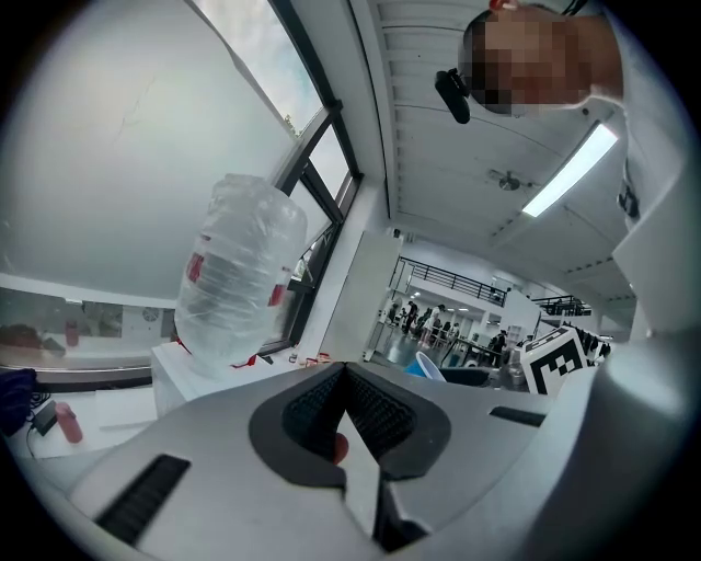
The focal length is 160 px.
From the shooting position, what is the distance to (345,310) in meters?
1.609

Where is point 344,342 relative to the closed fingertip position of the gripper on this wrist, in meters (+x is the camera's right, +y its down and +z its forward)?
(-0.056, 0.553, 1.445)

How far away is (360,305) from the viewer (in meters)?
1.585

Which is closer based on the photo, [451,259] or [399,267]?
[399,267]

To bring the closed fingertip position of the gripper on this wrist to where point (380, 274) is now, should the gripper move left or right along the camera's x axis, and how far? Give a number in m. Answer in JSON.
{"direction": "right", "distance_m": 0.298}

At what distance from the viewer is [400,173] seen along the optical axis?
6.446 ft

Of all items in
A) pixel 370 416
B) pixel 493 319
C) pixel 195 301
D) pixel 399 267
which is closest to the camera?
pixel 370 416

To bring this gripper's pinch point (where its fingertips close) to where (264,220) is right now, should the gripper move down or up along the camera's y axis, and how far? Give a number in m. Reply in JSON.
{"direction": "up", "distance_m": 0.171}

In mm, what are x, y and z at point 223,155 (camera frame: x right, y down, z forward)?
(-594, -596, 556)

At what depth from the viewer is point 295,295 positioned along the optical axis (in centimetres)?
173.6

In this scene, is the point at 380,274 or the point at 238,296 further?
the point at 380,274

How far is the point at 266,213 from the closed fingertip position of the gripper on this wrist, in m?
0.314

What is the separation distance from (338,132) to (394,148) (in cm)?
63.3

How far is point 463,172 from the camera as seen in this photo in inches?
58.93

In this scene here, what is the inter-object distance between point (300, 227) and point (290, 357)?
1265 mm

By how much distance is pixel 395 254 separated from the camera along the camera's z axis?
1.598m

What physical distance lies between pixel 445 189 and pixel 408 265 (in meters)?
1.196

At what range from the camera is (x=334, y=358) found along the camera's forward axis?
1546mm

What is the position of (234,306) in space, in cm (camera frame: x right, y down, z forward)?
(-22.2, 5.0, 28.1)

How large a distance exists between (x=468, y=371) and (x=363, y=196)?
6.420 feet

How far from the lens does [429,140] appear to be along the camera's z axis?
1.311m

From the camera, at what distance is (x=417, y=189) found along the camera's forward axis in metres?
2.125

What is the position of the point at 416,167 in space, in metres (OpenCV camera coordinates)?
(0.841, -1.417, 1.741)

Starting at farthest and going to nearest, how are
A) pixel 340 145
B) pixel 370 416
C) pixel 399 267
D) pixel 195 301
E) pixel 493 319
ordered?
pixel 493 319 > pixel 399 267 > pixel 340 145 > pixel 195 301 > pixel 370 416

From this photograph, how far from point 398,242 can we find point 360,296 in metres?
0.662

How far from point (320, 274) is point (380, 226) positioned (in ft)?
4.288

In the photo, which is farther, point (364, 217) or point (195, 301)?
point (364, 217)
